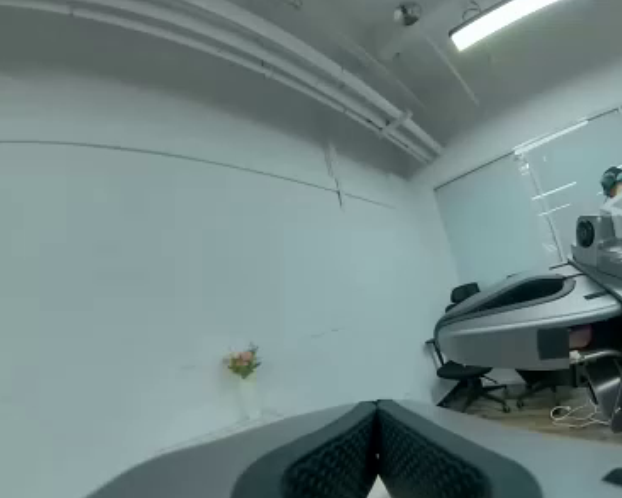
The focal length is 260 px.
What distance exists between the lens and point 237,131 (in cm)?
173.0

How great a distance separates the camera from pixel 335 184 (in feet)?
7.15

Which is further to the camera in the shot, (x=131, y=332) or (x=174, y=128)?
(x=174, y=128)

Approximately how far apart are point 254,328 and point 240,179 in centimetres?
90.4

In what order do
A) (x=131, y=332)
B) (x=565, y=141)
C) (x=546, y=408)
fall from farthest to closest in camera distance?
(x=565, y=141) > (x=546, y=408) > (x=131, y=332)

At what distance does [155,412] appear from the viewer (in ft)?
2.94

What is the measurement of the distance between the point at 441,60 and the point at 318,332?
10.482ft

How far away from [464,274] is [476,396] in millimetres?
1321

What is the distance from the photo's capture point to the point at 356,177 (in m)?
2.42

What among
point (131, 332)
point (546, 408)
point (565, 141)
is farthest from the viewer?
point (565, 141)

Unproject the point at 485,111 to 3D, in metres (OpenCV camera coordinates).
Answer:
(1.871, -1.642, 2.346)

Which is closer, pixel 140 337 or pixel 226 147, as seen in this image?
pixel 140 337

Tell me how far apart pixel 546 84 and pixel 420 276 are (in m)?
2.57

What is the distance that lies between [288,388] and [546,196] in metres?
2.81

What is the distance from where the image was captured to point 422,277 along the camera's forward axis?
254.4cm

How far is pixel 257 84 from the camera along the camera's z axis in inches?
80.47

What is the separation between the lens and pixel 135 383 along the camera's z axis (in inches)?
35.51

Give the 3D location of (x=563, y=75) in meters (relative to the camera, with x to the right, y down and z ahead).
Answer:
(2.476, -1.976, 1.660)

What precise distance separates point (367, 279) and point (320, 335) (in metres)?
0.67

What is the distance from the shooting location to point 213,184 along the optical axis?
1.48 m

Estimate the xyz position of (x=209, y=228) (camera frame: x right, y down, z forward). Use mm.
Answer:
(-539, -113, 1380)

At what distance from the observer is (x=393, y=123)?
87.68 inches

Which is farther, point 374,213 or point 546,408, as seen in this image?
point 374,213
